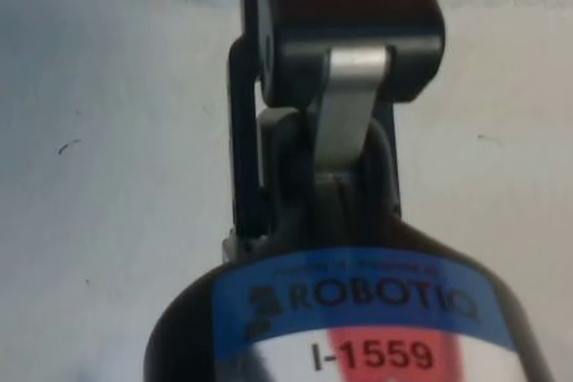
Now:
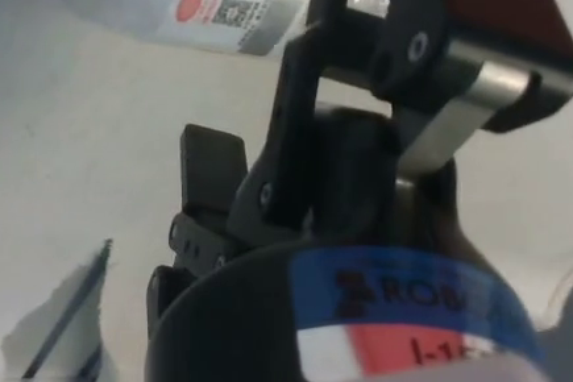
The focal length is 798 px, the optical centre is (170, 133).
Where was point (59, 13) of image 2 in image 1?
[202, 3]
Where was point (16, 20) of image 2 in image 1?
[167, 16]
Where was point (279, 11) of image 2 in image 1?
out of view
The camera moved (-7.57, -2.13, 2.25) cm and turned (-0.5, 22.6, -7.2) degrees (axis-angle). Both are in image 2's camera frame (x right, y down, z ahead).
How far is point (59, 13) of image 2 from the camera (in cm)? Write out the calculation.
Match in image 1: (202, 3)
Lens distortion: small
Without the rotation = (202, 3) rotated by (0.5, -22.6, 7.2) degrees = (-106, -28)
Disparity in x = -106 − 59 = -165 px
Pixels from centre = -106 − 170 = -276 px
Depth = (focal length × move right − pixels from centre × move ahead) ÷ disparity = (798 × (-7.57) − (-276) × 2.25) ÷ (-165) = (-6040.86 − (-621)) ÷ (-165) = -5419.86 ÷ (-165) = 32.8 cm
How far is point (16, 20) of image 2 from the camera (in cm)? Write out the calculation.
Match in image 1: (167, 16)
Lens distortion: small
Without the rotation = (167, 16) rotated by (0.5, -22.6, 7.2) degrees = (-148, -21)
Disparity in x = -148 − 16 = -164 px
Pixels from centre = -148 − 170 = -318 px
Depth = (focal length × move right − pixels from centre × move ahead) ÷ disparity = (798 × (-7.57) − (-318) × 2.25) ÷ (-164) = (-6040.86 − (-715.5)) ÷ (-164) = -5325.36 ÷ (-164) = 32.5 cm
